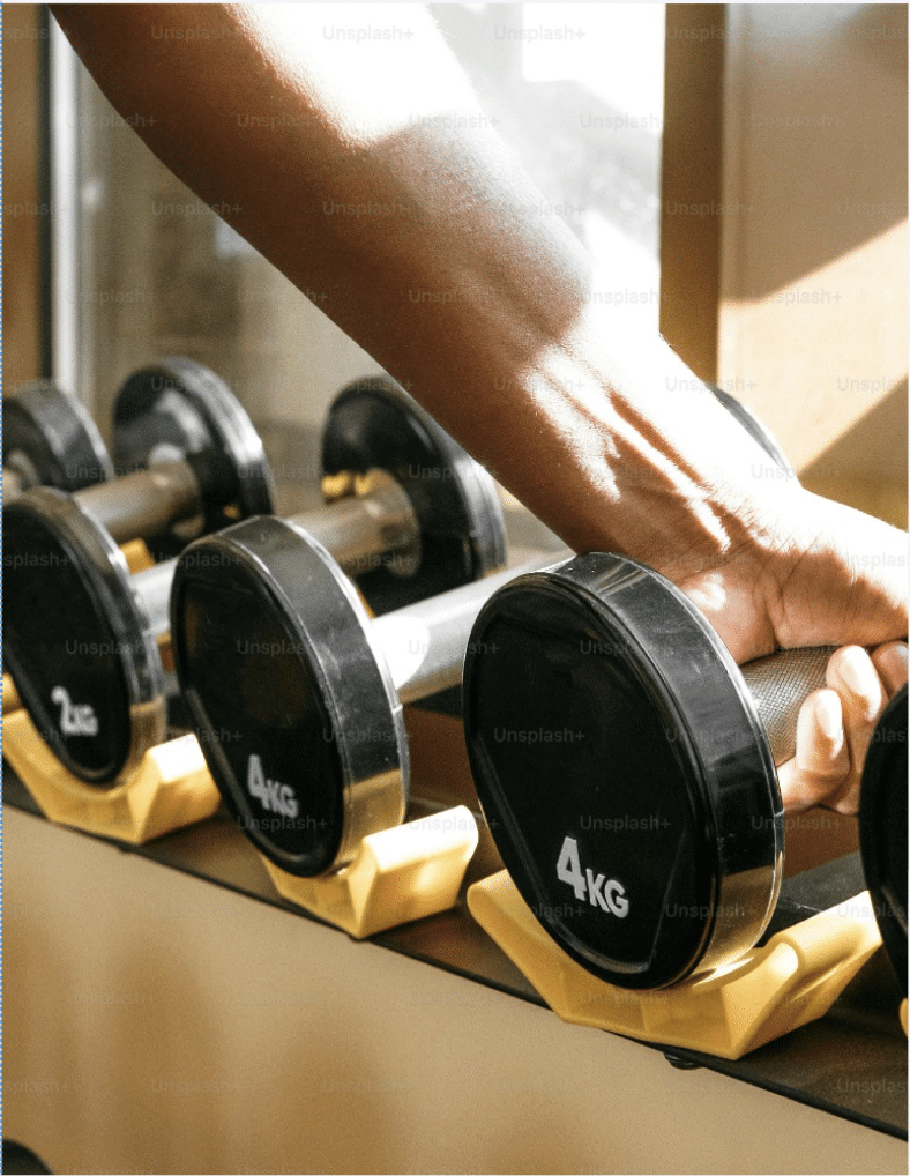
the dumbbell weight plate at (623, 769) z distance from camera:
21.5 in
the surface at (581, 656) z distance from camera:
21.6 in
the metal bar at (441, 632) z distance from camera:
27.8 in
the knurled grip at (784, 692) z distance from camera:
23.0 in
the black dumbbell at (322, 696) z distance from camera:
24.7 in
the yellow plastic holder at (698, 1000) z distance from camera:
22.6 in
